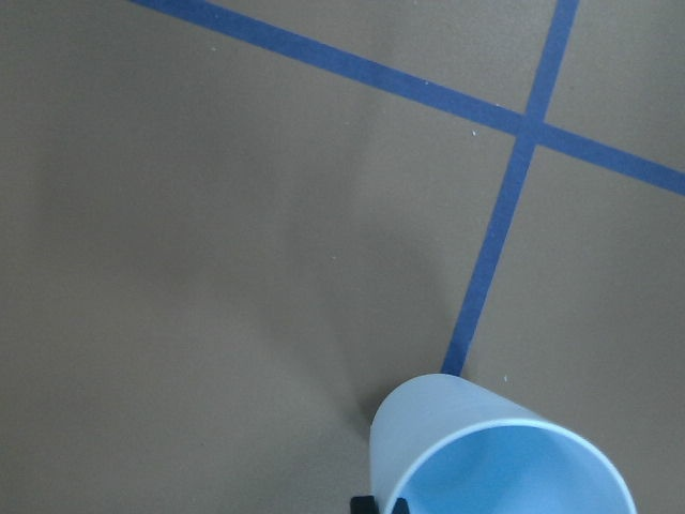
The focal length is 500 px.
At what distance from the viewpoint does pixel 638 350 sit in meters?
0.241

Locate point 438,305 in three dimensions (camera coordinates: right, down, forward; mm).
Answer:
(44, 21, 227)

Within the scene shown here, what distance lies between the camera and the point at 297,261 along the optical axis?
217 millimetres

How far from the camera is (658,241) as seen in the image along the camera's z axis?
0.236m

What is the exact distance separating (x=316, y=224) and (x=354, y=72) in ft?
0.218

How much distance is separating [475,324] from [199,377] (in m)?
0.127

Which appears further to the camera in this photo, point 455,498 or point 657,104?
point 657,104

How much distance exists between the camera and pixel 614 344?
239 mm

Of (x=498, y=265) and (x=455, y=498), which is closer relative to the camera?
(x=455, y=498)

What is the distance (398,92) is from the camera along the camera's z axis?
0.214 meters

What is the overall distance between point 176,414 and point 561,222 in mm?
194

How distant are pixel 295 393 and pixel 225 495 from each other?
5.7cm

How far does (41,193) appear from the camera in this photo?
0.662ft

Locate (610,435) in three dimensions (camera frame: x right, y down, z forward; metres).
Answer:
(0.132, 0.087, 0.244)

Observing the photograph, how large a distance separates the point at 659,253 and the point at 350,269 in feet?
0.488

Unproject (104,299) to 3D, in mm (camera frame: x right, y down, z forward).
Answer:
(-100, 17, 209)

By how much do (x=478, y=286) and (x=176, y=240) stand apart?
0.445ft

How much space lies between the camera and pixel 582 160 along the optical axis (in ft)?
0.744

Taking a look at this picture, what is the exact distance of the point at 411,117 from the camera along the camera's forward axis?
0.215 m

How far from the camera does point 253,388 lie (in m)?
0.221
